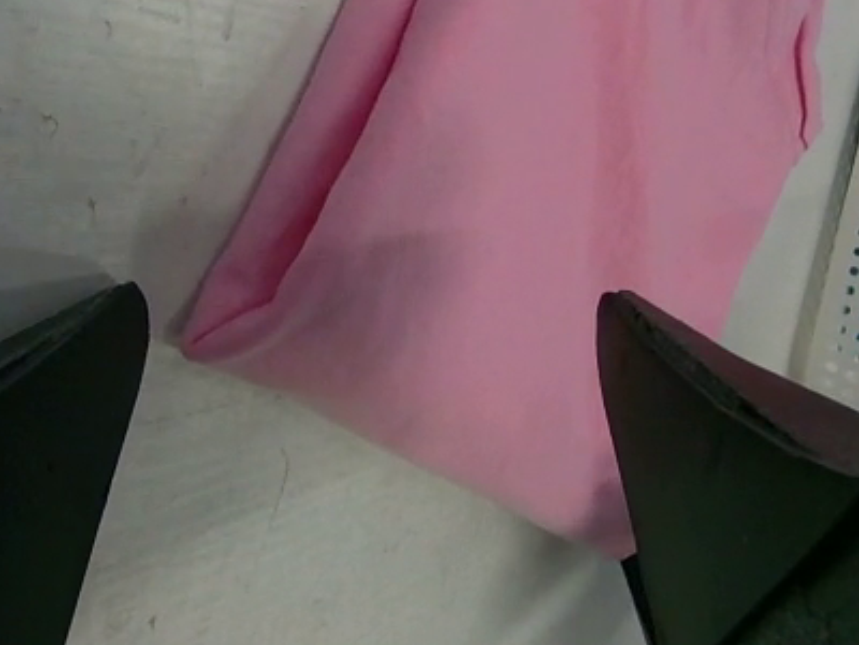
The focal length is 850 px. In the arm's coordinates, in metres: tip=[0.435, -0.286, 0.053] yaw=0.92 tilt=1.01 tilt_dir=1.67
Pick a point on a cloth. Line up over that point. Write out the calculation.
Cloth: at (559, 108)
Where the gripper would land: (306, 280)
Error right in the picture ~ 0.094 m
Error up in the picture ~ 0.021 m
Picture right, in the arm's axes = (cos(yaw), sin(yaw)) = (cos(0.92), sin(0.92)) = (0.606, 0.796)
Picture up, in the arm's axes = (-sin(yaw), cos(yaw)) = (-0.796, 0.606)
Move = error right * picture right + error up * picture up = 0.094 * (0.606, 0.796) + 0.021 * (-0.796, 0.606) = (0.040, 0.088) m
New position = tip + move = (0.435, -0.286) + (0.040, 0.088) = (0.475, -0.198) m
Distance to move = sqrt(0.040**2 + 0.088**2) = 0.097 m
Lined up before the move (within 0.02 m)? 0.097 >= 0.02, so no
